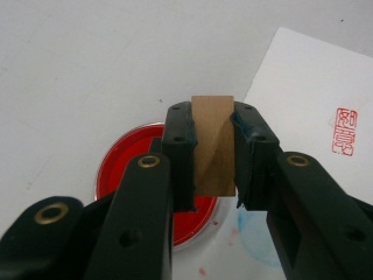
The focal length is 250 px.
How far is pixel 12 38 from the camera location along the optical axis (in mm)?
220

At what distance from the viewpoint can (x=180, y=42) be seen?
196 millimetres

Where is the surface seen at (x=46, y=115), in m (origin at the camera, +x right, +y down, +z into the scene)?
(-0.106, -0.019, 0.193)

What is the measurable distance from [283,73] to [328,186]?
0.431 feet

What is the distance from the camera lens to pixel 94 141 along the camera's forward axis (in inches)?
7.16

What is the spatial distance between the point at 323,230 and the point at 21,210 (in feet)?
0.620

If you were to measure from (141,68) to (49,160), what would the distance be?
3.72 inches

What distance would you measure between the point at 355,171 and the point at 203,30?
14.7 centimetres

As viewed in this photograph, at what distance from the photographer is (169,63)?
192 mm

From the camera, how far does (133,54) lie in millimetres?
199

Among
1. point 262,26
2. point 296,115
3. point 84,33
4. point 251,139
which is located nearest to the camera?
point 251,139

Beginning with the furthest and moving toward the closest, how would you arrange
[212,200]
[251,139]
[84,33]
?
1. [84,33]
2. [212,200]
3. [251,139]

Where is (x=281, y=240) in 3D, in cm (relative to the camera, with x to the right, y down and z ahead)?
(2.8, 3.0, 7.4)

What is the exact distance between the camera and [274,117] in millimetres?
170

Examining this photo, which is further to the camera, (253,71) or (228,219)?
(253,71)

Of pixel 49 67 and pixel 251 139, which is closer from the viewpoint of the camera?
pixel 251 139

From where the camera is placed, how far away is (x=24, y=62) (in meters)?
0.210

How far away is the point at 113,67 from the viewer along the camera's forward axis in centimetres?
19.8

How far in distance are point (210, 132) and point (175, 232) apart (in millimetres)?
74

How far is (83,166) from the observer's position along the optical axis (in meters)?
0.178

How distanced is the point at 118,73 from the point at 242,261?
0.515 ft

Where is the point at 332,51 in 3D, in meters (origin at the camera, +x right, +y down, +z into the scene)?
(0.106, -0.064, 0.178)

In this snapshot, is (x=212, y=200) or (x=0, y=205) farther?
(x=0, y=205)
